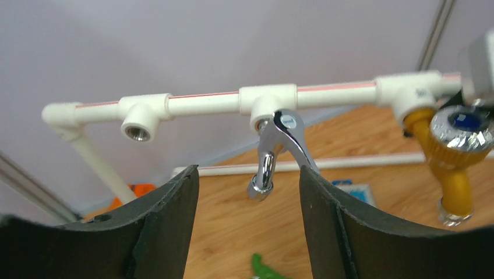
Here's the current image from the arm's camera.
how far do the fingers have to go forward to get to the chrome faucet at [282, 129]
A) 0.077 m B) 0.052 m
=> B
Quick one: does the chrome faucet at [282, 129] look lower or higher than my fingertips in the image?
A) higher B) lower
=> A
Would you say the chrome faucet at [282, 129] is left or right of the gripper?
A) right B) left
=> A
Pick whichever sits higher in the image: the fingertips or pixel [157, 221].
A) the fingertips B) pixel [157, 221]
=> A
